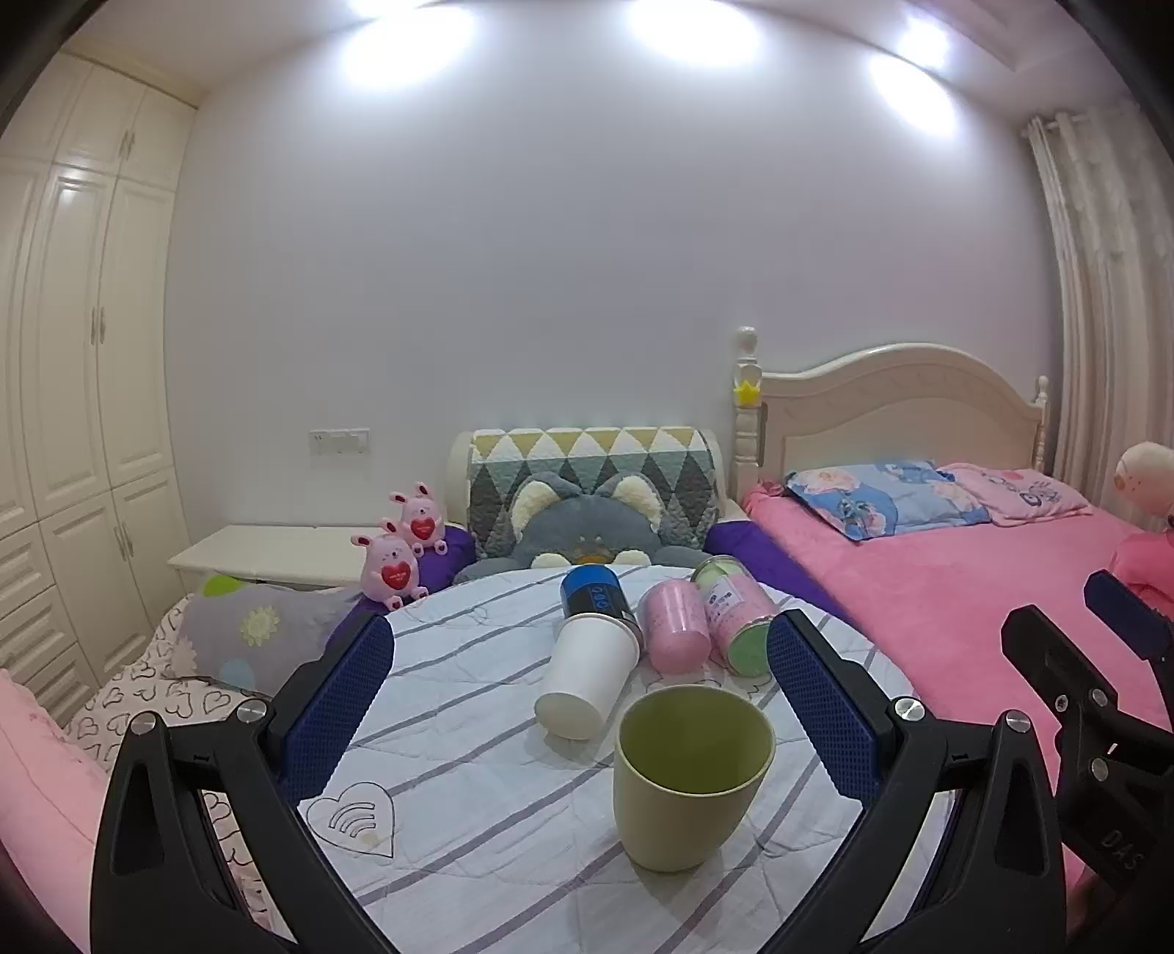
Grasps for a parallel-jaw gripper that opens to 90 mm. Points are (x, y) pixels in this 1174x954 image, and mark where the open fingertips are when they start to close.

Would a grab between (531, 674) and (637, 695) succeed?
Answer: Yes

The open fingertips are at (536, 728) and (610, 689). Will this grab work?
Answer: No

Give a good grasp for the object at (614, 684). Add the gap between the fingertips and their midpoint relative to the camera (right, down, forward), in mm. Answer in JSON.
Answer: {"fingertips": [[538, 670], [633, 686]], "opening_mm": 78, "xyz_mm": [6, 154, 332]}

